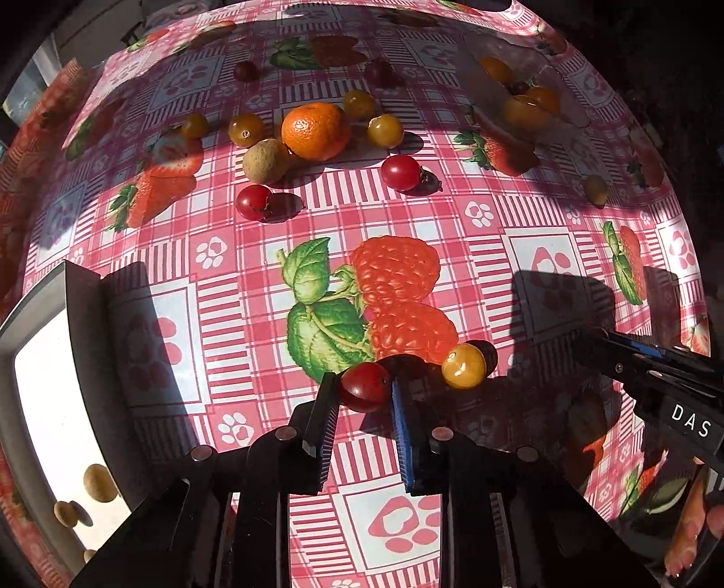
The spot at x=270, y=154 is 23 mm above the table.
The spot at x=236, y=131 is 16 mm above the table.
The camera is 136 mm above the table.
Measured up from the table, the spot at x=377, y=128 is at 17 mm.
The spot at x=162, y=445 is 0 mm above the table.
